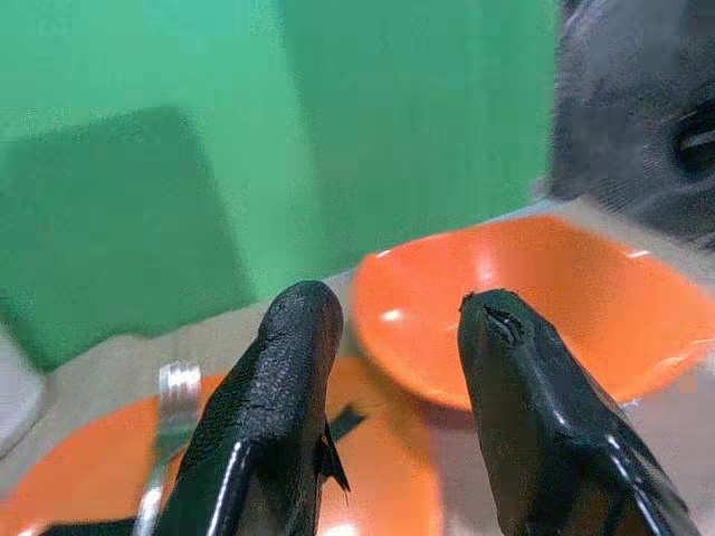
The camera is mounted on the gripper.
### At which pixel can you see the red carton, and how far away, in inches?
The camera can't see the red carton from here.

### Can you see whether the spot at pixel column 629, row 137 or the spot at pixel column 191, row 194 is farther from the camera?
the spot at pixel column 629, row 137

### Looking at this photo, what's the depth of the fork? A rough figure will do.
11 inches

